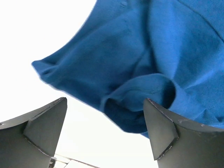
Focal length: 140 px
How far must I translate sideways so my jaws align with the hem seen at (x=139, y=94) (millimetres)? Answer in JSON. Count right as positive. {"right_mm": 42}
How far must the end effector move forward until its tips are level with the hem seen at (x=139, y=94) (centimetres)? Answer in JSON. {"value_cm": 1.7}
